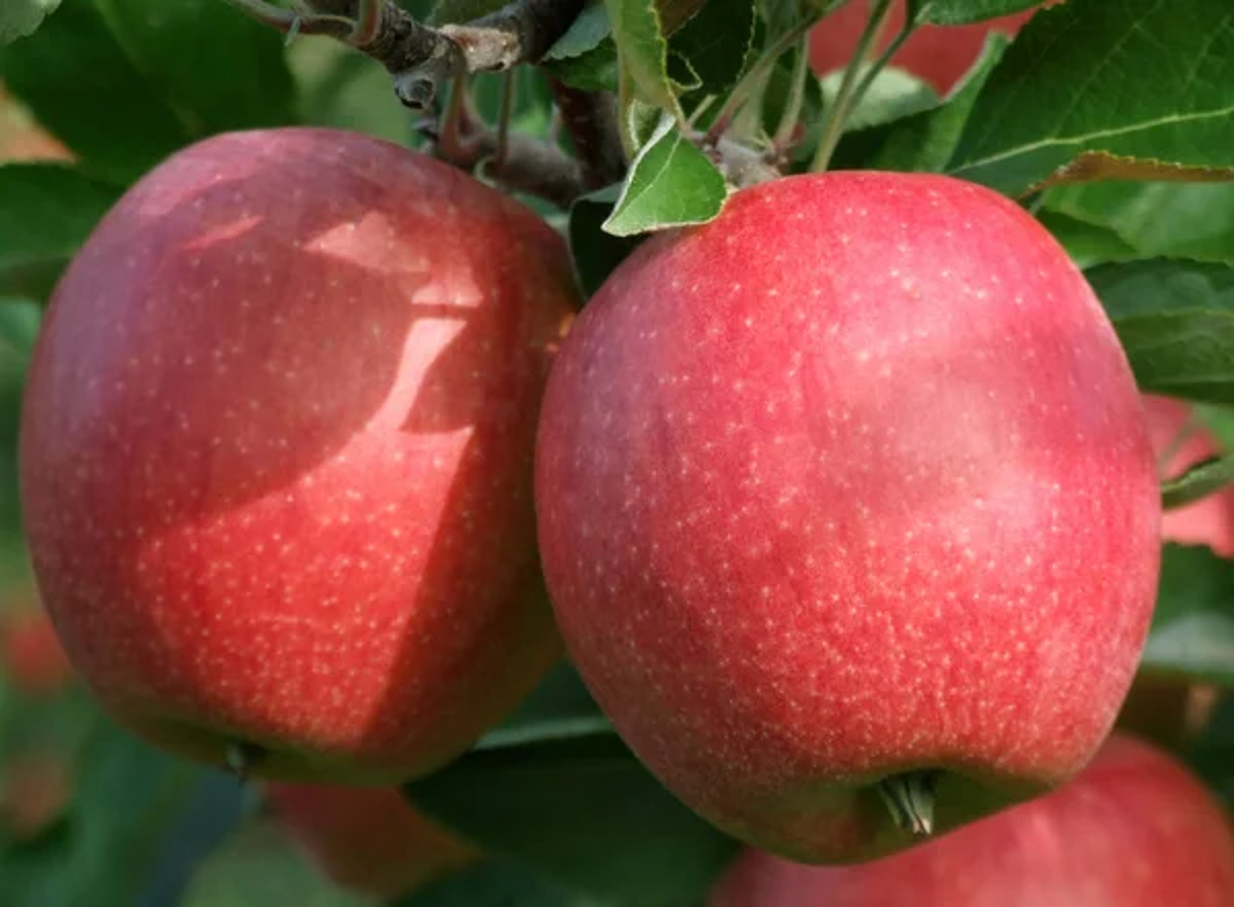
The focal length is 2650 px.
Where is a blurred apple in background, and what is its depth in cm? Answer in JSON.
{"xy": [367, 838], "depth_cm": 47.9}
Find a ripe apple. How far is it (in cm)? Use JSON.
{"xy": [852, 511], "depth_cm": 31.3}
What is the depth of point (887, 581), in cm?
31.3
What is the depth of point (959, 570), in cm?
31.3
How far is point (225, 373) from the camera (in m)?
0.343
